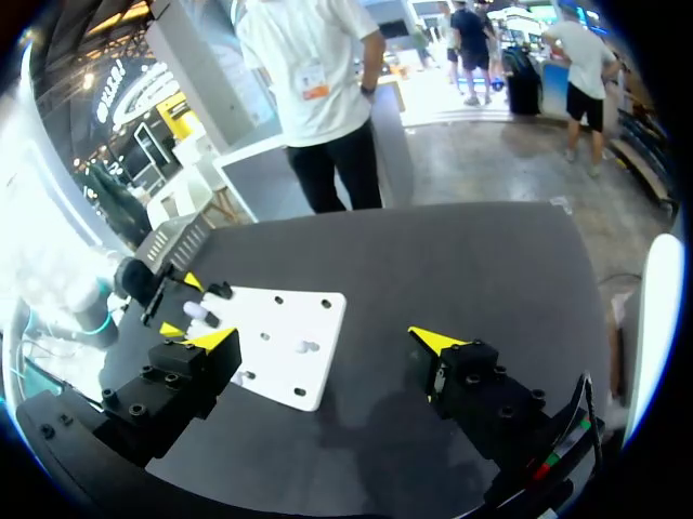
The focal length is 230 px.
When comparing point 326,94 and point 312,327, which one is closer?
point 312,327

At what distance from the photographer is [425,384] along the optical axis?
79mm

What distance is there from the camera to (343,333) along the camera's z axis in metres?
0.27

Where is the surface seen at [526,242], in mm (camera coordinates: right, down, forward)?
(268, -14, 234)

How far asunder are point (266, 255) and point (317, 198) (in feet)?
2.03

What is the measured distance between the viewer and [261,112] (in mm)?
2724

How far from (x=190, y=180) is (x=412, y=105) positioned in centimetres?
266.5

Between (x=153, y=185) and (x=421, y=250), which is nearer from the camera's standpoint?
(x=421, y=250)

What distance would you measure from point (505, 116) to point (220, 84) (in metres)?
3.50

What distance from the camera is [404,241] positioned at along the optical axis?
0.33 meters

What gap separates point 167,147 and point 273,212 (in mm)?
4804

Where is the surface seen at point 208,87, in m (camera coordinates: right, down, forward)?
(-1.609, -2.145, 2.051)

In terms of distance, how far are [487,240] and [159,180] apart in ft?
20.86

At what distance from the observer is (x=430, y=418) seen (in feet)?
0.55

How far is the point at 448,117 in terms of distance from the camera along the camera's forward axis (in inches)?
79.96

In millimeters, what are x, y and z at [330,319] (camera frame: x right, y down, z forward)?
(-3, 85, 284)

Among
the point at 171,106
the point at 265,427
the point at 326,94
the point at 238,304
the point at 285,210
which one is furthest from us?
the point at 171,106

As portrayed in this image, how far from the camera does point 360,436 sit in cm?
18.0

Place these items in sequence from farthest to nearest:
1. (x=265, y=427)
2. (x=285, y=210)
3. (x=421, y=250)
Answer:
(x=285, y=210)
(x=421, y=250)
(x=265, y=427)

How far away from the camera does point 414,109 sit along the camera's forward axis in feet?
7.44

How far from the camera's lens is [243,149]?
3.981ft

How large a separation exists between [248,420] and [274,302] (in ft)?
0.61

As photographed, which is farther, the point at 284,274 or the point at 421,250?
the point at 284,274
